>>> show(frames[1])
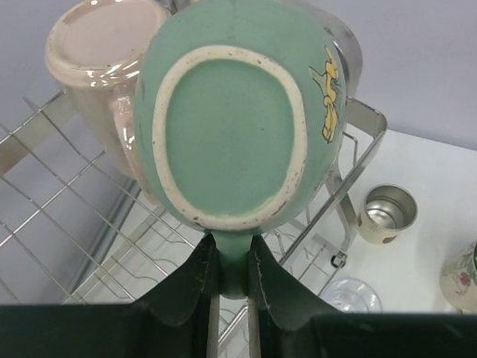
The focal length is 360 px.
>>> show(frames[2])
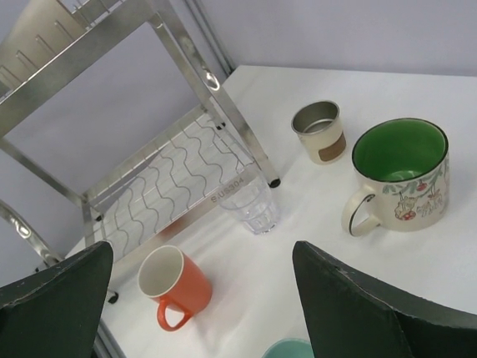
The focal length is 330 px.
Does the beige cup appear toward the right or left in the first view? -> Left
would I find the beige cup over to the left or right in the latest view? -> Right
